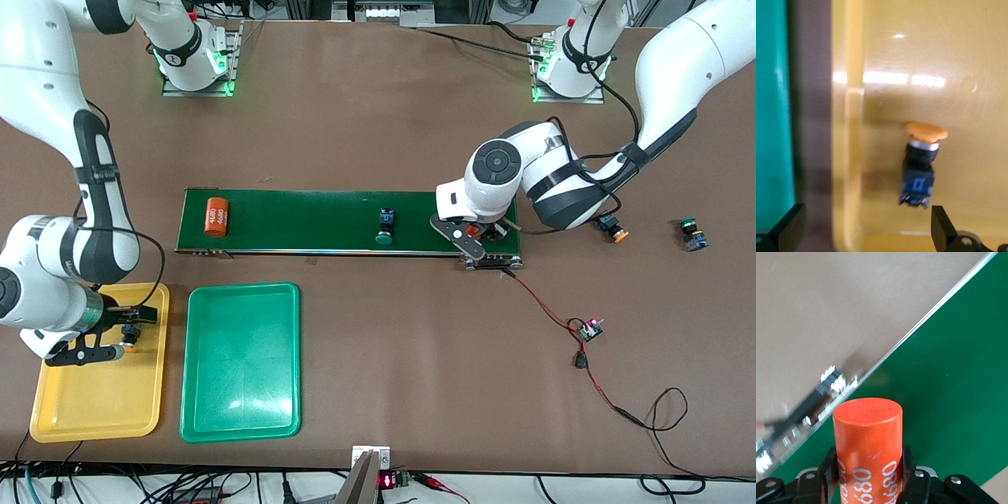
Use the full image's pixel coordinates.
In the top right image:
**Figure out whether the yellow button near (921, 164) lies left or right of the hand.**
Right.

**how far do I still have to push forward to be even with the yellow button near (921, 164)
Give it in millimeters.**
~41 mm.

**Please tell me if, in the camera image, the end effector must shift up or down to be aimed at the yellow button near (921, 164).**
Up.

